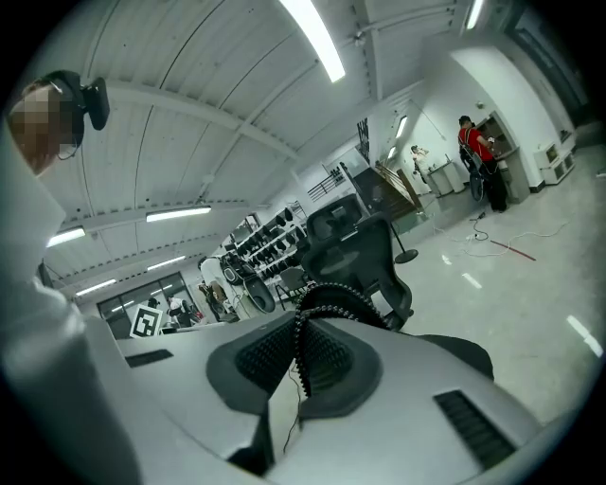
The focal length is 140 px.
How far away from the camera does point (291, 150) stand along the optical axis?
267.6cm

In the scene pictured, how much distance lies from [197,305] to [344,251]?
6579mm

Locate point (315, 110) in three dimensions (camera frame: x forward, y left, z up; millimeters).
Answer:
(1988, -245, 2253)

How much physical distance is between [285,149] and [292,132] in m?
0.35

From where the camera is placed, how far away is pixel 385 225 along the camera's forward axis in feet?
2.36

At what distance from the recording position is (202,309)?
4.78 meters

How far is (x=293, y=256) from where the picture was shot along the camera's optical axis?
2973mm

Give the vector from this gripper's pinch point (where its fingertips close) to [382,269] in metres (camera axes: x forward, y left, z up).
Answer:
(0.662, -0.481, -0.128)

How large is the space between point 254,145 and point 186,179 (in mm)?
1315

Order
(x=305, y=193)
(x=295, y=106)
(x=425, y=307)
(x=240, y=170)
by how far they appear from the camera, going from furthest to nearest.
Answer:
(x=305, y=193), (x=240, y=170), (x=295, y=106), (x=425, y=307)

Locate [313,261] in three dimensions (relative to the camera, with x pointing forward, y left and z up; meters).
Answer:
(0.708, -0.061, -0.116)

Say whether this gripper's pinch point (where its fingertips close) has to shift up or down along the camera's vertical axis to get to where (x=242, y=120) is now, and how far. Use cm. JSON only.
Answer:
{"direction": "up", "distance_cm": 166.1}

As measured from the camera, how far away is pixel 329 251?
0.70 metres

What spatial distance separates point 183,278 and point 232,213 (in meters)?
3.52

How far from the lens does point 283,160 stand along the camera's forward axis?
10.096ft

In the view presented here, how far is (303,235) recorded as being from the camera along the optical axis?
2.70 metres

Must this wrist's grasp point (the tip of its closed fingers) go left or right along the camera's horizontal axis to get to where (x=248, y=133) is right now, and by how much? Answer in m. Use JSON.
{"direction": "left", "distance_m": 0.730}

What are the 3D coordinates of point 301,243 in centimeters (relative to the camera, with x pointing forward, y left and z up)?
(253.8, 0.5, -9.0)

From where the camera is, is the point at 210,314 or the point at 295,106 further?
the point at 210,314

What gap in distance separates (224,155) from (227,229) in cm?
304.3

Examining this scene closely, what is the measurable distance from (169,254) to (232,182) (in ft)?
10.53

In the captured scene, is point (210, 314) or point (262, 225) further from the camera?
point (210, 314)

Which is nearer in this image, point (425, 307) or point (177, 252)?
point (425, 307)

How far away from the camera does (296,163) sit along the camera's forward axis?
9.931 ft

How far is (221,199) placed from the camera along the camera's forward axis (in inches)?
122.52

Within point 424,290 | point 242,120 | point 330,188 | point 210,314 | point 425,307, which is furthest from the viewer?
point 330,188

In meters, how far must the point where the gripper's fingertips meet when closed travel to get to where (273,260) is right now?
3.36
